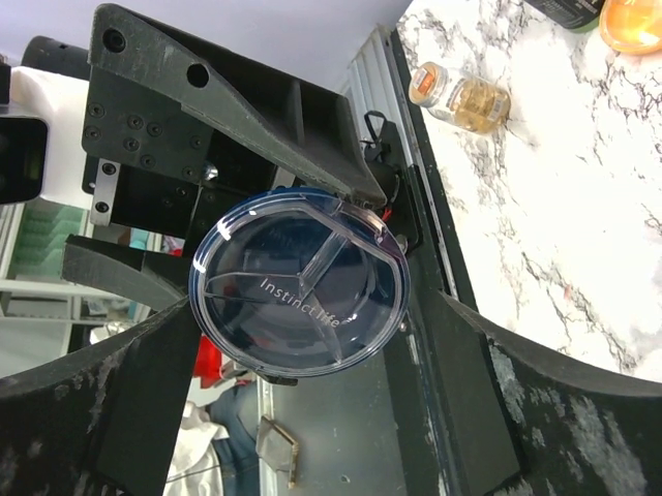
Measured along the approach axis, the fingertips are short of the small orange round dish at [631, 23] by 24.4 cm.
Relative to the jaws, the side-to-side position of the small orange round dish is 23.3 cm right.
